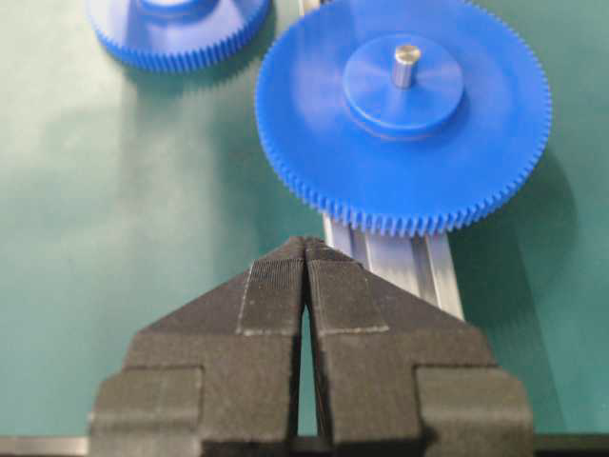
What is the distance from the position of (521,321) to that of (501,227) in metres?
0.053

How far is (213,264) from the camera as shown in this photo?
0.317 m

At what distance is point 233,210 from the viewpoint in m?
0.330

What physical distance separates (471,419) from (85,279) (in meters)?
0.274

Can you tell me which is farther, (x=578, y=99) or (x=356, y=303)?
(x=578, y=99)

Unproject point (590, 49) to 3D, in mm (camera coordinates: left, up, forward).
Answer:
(-176, 115, 376)

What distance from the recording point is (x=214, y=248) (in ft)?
1.053

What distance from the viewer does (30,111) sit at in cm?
36.8

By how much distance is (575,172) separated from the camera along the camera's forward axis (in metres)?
0.338

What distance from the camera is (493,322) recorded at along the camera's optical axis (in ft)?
0.986

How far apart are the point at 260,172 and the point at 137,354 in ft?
0.839

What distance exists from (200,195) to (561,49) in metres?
0.236

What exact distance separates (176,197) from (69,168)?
66 mm

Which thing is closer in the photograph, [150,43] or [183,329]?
[183,329]

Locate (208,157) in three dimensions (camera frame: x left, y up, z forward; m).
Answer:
(0.052, 0.045, 0.347)

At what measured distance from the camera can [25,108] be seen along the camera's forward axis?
1.213 feet

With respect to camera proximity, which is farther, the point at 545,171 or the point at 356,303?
the point at 545,171

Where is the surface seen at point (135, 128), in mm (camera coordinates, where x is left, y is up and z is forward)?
(96, 64, 359)

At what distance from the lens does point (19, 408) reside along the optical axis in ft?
0.947

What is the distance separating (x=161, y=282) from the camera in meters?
0.314
